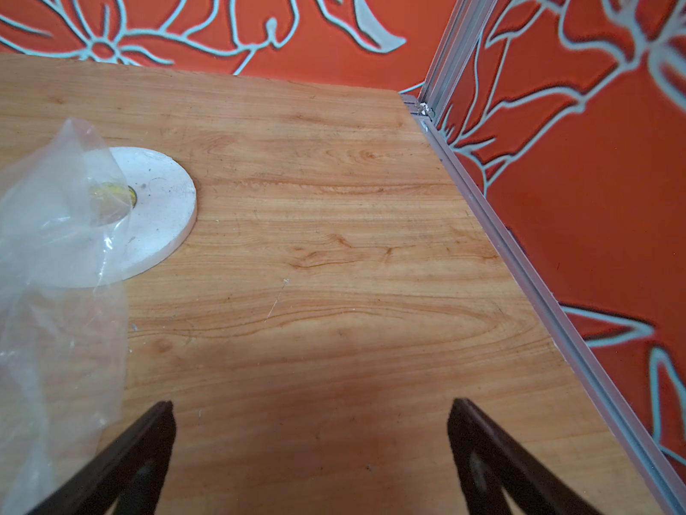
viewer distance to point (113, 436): 12.7 centimetres
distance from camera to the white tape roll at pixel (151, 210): 19.5 centimetres
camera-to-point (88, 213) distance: 18.1 centimetres
